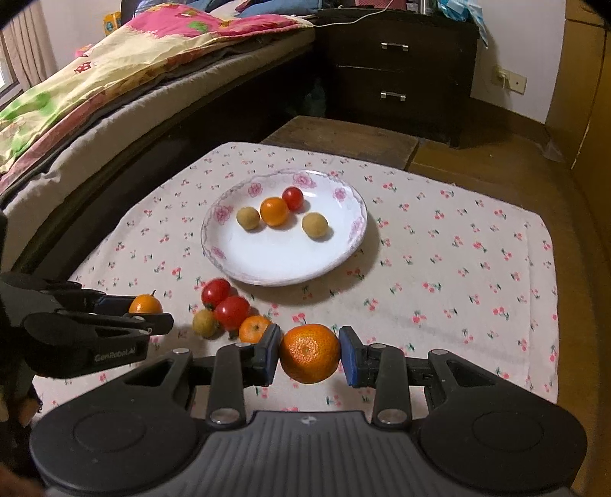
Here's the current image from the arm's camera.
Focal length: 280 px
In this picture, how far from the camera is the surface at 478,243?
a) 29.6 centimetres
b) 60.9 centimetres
a
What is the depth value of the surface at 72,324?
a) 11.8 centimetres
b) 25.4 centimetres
a
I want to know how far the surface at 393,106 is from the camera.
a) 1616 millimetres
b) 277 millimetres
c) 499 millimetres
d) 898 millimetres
d
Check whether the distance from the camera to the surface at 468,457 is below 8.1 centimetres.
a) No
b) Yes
b
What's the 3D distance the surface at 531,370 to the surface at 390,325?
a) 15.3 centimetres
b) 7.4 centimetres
a
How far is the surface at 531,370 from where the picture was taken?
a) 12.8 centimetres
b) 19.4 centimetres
b
